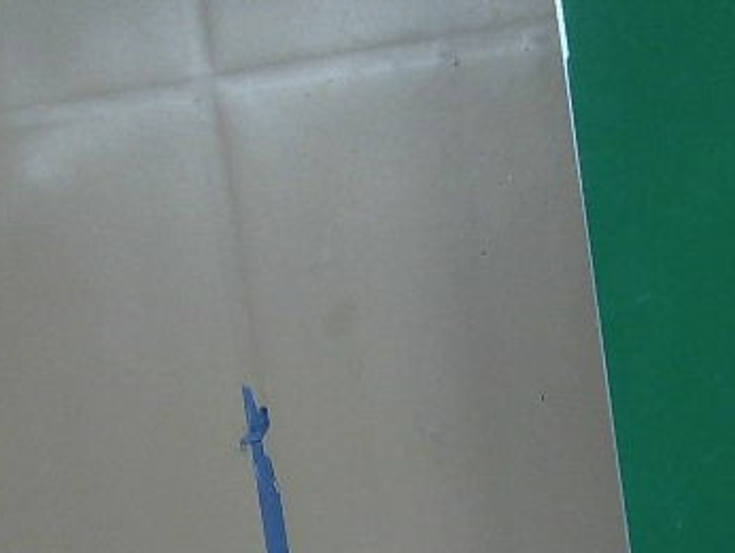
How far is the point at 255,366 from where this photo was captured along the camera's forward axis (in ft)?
1.464

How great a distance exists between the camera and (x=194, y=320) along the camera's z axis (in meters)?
0.452

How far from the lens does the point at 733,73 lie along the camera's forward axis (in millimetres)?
327

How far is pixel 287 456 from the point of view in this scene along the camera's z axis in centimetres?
44.4

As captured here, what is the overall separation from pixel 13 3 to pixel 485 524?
31.4 centimetres

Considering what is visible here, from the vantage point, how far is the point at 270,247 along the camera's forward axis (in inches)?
17.43

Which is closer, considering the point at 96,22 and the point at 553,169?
the point at 553,169

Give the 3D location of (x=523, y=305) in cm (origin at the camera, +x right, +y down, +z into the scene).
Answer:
(6.7, 1.2, 41.7)

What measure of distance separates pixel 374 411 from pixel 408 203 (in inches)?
3.65

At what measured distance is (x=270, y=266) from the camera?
17.44 inches

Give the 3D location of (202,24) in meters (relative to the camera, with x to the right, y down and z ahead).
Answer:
(-0.071, -0.109, 0.446)

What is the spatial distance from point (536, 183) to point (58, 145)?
217 millimetres

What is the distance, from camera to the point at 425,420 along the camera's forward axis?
429mm

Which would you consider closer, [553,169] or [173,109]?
[553,169]

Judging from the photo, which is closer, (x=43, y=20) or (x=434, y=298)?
(x=434, y=298)

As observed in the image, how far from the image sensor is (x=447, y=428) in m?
0.427

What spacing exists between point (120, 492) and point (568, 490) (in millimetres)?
207

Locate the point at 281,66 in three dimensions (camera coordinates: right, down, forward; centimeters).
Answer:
(-3.7, -9.0, 43.8)

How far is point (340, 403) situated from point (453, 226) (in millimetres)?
93

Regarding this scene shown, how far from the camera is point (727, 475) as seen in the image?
1.087 ft

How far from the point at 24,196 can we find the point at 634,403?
0.961 ft
